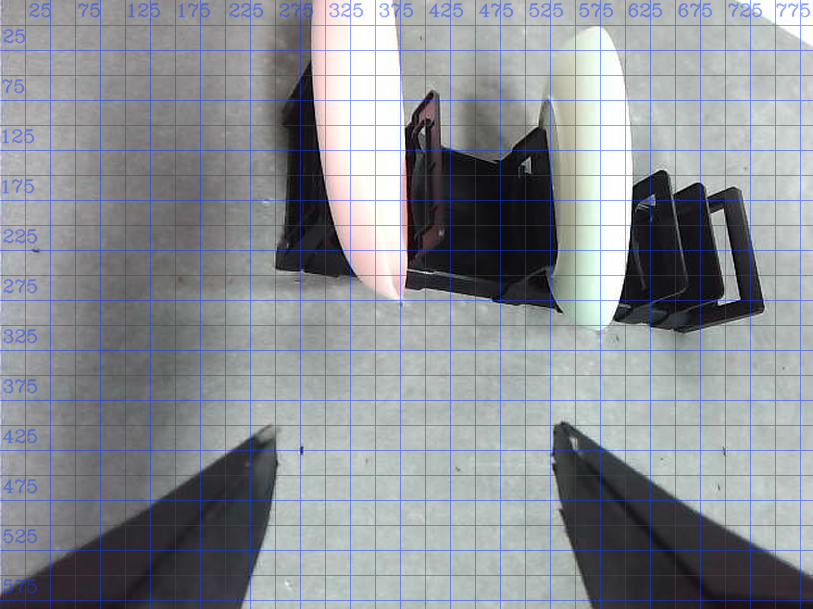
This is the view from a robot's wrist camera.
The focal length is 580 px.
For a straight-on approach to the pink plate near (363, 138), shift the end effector 0.9 inches left and 2.0 inches up.
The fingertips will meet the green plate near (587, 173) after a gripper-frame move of 3.7 inches right, 1.1 inches up and 8.7 inches forward.
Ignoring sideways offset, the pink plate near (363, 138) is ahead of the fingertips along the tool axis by 6.1 inches.
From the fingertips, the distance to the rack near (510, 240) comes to 13.5 inches.
